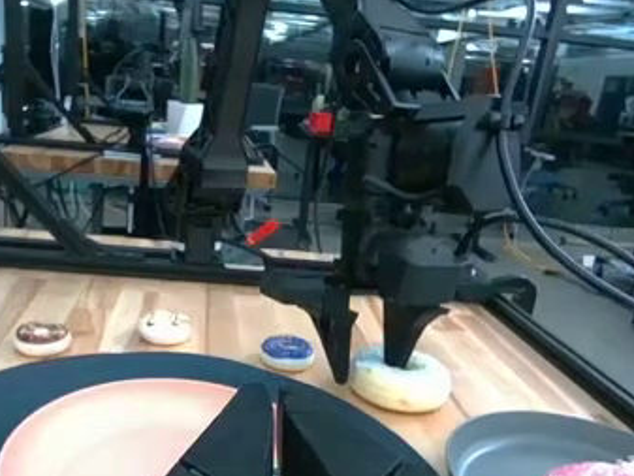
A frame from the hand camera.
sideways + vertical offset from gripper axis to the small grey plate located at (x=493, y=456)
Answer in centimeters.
right: 18 / down: 19

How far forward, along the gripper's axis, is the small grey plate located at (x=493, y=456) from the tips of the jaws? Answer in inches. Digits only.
11

